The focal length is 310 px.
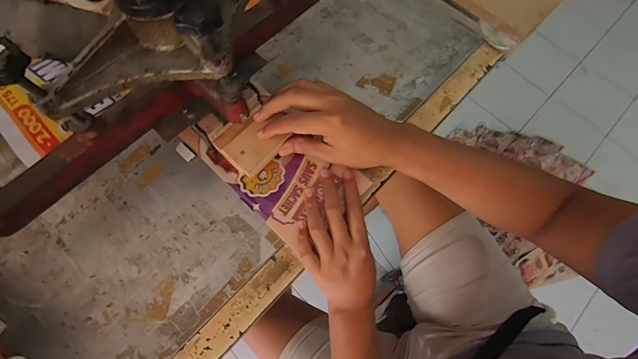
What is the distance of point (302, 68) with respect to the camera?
1.433 feet

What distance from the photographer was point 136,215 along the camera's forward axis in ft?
1.182

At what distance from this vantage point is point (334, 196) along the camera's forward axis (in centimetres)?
35.5

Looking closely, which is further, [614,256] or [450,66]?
[450,66]

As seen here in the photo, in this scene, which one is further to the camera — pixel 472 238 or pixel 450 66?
pixel 472 238

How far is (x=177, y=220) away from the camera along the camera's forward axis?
359 millimetres

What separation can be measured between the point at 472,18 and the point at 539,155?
3.533 ft

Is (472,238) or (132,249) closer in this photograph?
(132,249)

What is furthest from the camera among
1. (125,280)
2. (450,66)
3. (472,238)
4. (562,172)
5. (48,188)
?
(562,172)

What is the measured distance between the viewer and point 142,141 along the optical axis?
39.3cm

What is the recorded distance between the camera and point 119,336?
314 mm

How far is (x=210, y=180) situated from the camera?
14.78 inches

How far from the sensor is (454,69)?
1.456ft

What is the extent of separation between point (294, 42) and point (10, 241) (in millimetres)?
428

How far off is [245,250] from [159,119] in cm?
17.3

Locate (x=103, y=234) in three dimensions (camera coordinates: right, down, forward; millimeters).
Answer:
(-247, 63, 351)

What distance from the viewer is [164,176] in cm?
37.7

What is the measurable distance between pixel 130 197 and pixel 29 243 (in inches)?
4.54

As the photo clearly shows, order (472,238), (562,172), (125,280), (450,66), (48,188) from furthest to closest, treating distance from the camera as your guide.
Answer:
1. (562,172)
2. (472,238)
3. (450,66)
4. (125,280)
5. (48,188)

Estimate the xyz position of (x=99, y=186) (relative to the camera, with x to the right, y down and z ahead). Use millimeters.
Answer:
(-267, 9, 371)

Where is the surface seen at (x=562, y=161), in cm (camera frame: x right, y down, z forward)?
(98.7, -7.3, 124.3)

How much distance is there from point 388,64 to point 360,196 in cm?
20.5

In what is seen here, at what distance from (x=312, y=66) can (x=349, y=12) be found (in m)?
0.116
